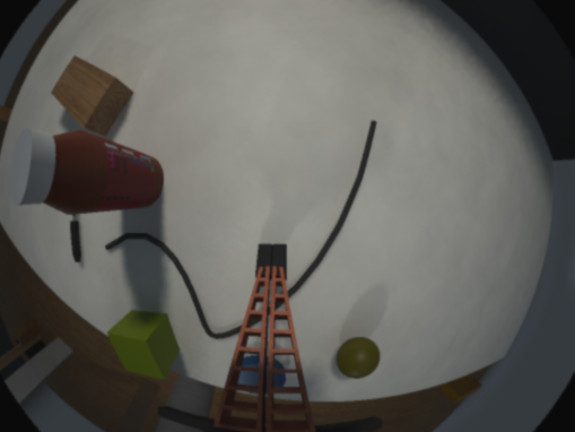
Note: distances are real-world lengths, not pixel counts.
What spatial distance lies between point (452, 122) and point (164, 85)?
0.29 metres

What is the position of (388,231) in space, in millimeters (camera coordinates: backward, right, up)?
(-155, 84, -13)

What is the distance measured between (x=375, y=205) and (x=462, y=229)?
12.8cm

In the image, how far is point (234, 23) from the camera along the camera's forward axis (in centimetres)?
12.6

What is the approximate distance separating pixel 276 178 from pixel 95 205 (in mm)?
116

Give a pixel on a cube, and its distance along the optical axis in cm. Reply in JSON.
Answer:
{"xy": [145, 343], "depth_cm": 9.9}

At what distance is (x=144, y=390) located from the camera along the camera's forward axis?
811mm

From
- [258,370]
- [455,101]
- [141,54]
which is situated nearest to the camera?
[258,370]

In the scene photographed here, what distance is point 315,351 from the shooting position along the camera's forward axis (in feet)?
0.52

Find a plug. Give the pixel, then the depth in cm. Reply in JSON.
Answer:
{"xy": [75, 239], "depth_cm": 11.6}

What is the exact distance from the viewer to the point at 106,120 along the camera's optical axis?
111mm

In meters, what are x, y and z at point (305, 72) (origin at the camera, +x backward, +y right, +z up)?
(-0.138, 0.015, 0.117)

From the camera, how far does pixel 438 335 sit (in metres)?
0.18

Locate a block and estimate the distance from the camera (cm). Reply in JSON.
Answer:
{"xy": [99, 100], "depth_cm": 9.1}

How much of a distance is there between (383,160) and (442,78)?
0.16 m

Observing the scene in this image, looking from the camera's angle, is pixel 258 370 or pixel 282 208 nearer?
pixel 258 370

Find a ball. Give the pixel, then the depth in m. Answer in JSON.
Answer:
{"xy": [357, 357], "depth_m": 0.128}

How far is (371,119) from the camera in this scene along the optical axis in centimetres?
14.7

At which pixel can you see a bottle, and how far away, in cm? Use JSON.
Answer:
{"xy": [81, 173], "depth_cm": 5.3}

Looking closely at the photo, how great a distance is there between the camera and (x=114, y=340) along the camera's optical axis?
9.6 cm

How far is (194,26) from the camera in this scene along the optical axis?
12.1 cm
